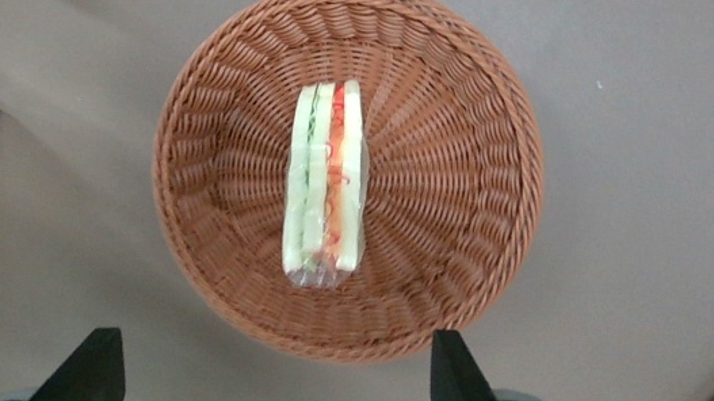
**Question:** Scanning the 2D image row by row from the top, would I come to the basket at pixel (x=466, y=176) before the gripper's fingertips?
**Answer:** Yes.

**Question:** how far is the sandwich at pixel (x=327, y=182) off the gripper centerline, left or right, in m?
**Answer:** right 0.018

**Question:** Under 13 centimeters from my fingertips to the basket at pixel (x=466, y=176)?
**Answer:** No.

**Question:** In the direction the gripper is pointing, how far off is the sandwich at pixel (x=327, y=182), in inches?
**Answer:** 7.7

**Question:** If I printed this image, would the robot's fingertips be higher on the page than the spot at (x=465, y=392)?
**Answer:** Yes.

